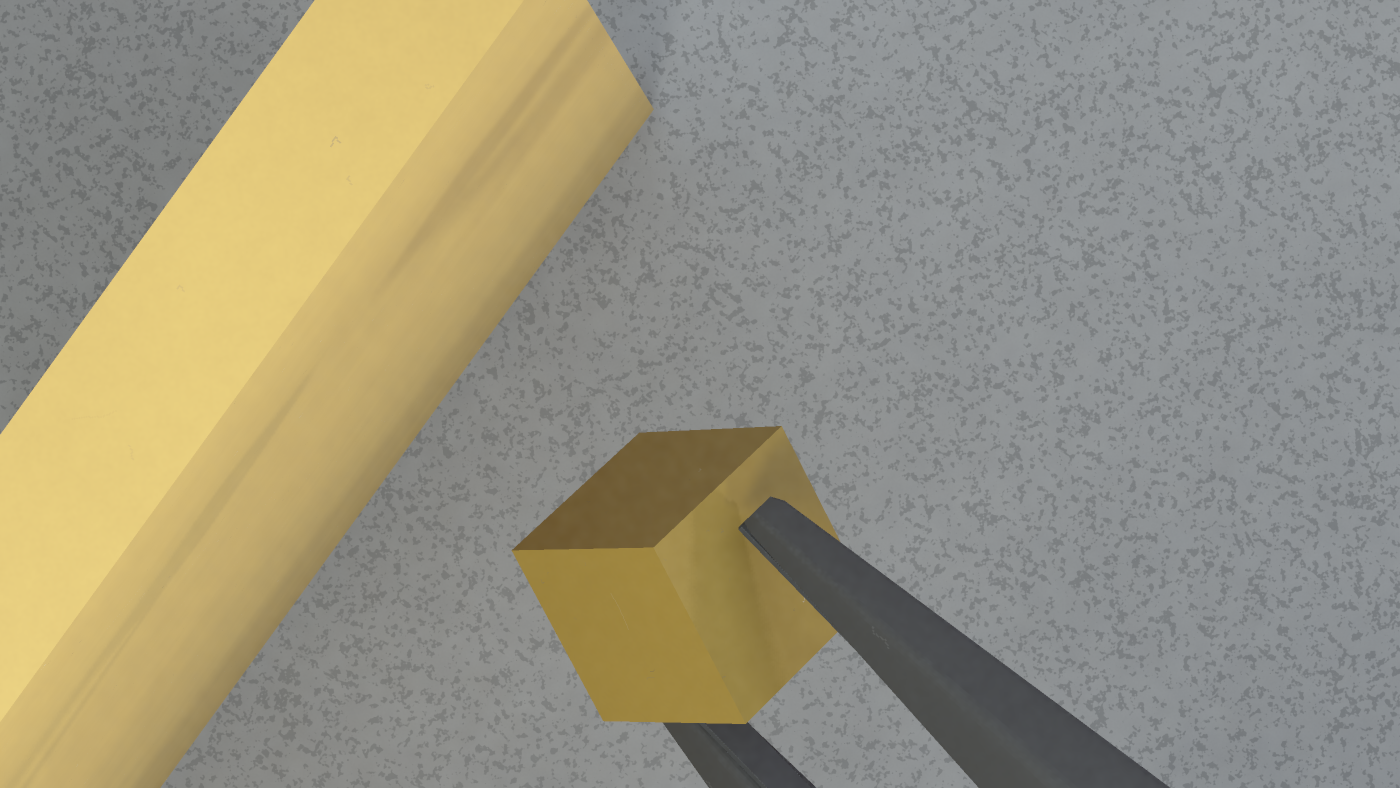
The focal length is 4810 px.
Input: What's the camera's distance to the cube @ x=678, y=577 (centimeters)? Reply in plain English.
Output: The cube @ x=678, y=577 sits about 66 cm away.
Input: please estimate depth for the spot at x=1225, y=269
Use centimeters. Reply in plain English.
Output: The depth is 166 cm.
Input: Between the spot at x=640, y=539 and the spot at x=1004, y=566, how much farther out is the latter (centimeters)? Reply in plain English.
Output: 101 cm, approximately.
